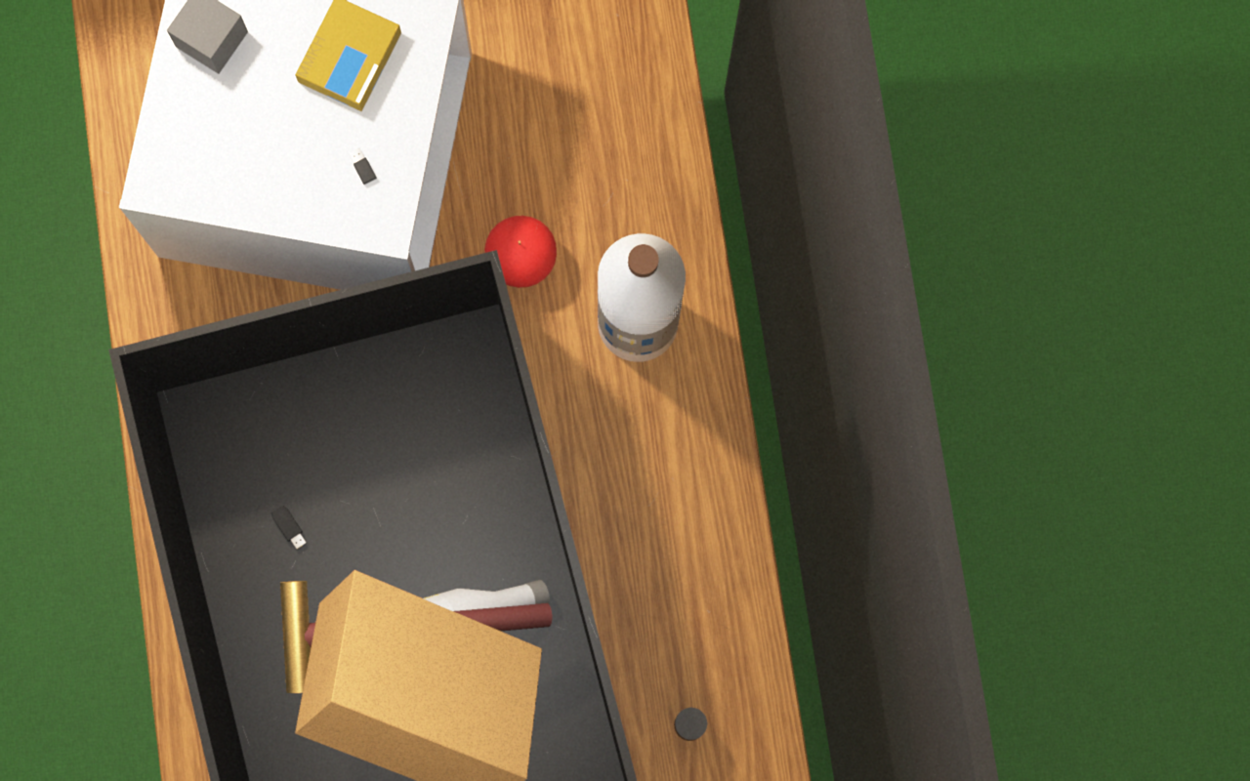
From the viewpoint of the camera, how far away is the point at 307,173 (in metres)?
2.51

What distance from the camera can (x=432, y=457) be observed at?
2688 mm

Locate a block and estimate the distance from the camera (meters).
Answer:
[207,32], 2.482 meters

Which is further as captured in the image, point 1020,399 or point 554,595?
point 1020,399

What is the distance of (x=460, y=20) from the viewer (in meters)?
2.63

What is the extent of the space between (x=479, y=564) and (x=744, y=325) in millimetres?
1039

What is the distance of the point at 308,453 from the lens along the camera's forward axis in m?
2.69

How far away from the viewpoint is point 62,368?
3.59 metres

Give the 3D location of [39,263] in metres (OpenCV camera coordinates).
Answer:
(-0.851, -0.185, 3.617)

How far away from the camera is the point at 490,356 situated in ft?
8.88

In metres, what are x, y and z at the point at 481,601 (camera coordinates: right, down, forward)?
(-0.149, 0.220, 2.594)

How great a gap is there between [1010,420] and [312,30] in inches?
56.31

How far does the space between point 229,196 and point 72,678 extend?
123.4 centimetres

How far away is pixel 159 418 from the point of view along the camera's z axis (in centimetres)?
266.4

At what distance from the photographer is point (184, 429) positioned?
2691 millimetres

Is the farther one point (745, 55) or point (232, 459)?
point (745, 55)

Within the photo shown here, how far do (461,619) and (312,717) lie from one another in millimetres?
191

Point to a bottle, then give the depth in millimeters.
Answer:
[640, 297], 2455 millimeters
